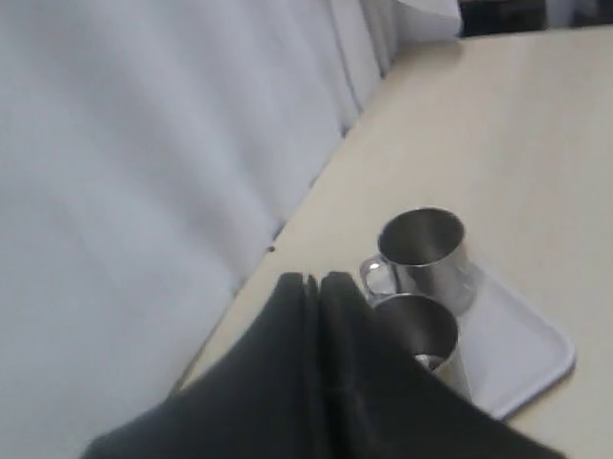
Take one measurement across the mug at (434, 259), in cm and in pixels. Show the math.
Actual size ≈ 9.1 cm
Endpoints: (377, 249), (471, 266)
Apparent size = √((471 − 377)² + (266 − 249)²) = 96 px
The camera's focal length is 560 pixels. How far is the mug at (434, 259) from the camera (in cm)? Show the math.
Depth = focal length × actual size / apparent size = 560 × 9.1 / 96 = 53.1 cm
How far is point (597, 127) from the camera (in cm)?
72.0
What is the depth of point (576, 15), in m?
1.13
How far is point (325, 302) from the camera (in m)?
0.10
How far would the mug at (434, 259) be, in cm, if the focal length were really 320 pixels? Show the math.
Depth = focal length × actual size / apparent size = 320 × 9.1 / 96 = 30.3 cm
